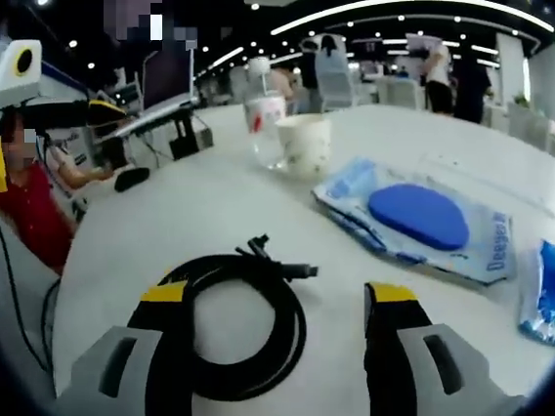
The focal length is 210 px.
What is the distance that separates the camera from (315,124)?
22.0 cm

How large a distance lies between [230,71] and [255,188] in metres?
5.414

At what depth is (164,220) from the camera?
244 millimetres

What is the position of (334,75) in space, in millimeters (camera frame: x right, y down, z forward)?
(657, -1499, 1950)

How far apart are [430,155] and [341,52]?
2703 mm

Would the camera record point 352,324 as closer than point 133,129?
Yes

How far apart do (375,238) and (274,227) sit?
96 mm

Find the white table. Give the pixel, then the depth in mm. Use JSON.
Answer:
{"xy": [186, 208], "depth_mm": 260}

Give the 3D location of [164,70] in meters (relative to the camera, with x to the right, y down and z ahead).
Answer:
(-0.367, -0.436, 0.486)

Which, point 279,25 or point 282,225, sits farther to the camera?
point 279,25

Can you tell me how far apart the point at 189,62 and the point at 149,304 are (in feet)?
1.939

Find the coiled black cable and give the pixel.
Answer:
[239,321]

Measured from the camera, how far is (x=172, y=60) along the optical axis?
1.486 ft

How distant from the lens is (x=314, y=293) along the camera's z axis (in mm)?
133

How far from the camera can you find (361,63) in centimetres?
248.1

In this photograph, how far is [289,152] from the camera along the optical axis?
0.806ft

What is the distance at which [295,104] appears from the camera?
2.408 metres

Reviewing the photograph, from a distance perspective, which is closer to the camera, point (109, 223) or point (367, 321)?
point (367, 321)

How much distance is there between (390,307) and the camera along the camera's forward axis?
7.6cm

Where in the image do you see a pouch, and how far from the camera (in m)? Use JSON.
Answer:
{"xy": [419, 221], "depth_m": 0.152}
